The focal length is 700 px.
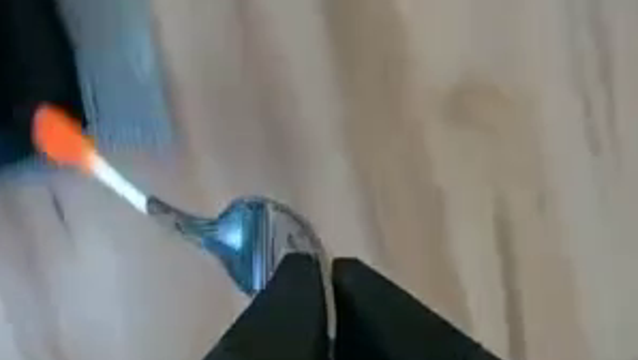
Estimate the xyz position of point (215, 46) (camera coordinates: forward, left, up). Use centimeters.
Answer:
(25.7, 3.9, 5.0)

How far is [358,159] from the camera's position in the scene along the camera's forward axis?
26.9 cm

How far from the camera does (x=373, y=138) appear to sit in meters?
0.269

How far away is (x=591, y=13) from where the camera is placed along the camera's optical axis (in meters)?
0.272

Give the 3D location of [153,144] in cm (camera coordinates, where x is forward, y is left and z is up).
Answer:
(25.9, 6.3, 1.3)

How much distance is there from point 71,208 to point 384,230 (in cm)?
12.1

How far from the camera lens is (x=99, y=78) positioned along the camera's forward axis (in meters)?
0.253

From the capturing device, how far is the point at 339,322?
9.2 centimetres

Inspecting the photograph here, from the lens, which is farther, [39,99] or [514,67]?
[514,67]

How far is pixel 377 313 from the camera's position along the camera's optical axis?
85 millimetres

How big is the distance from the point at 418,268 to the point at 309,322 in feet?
0.661

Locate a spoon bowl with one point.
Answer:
(264, 230)

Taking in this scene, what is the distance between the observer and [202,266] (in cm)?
26.7

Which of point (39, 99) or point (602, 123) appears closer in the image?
point (39, 99)

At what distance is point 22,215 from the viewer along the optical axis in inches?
10.10

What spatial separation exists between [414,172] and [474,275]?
0.048 metres

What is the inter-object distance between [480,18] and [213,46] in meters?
0.102

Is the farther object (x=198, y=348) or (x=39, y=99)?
(x=198, y=348)
